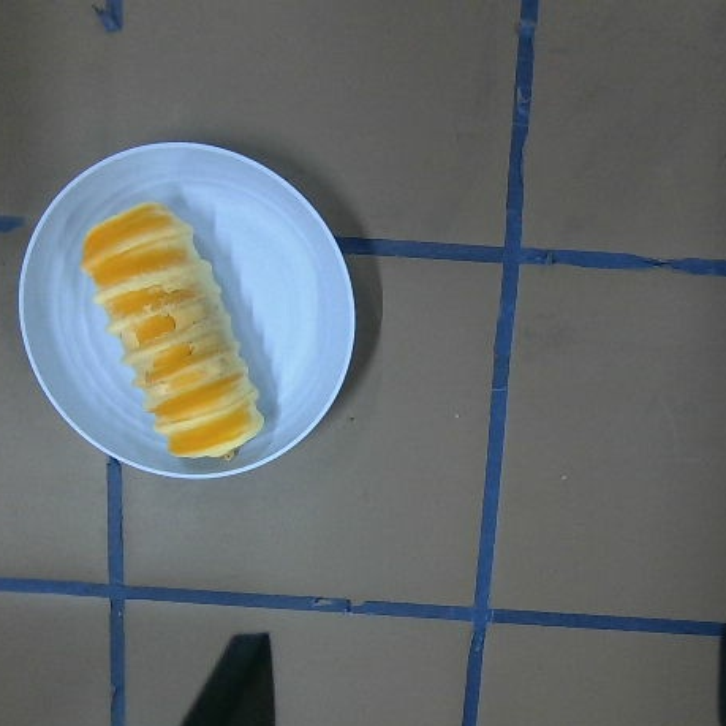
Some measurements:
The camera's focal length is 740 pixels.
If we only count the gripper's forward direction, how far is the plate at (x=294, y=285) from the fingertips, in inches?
12.0 in
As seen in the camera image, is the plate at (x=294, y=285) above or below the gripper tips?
Above
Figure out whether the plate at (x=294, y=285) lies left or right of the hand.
Left
